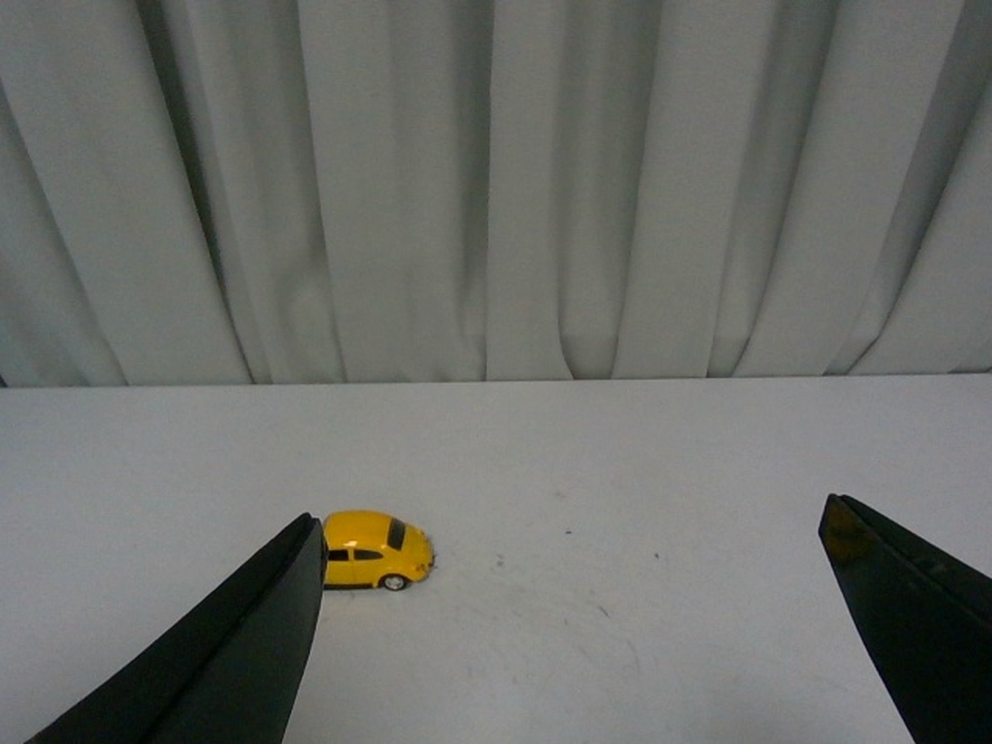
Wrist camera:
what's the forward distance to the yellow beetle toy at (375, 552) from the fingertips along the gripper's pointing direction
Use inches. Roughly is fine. Approximately 7 in.
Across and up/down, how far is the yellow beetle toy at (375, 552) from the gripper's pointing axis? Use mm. 80 mm to the left and 202 mm down.
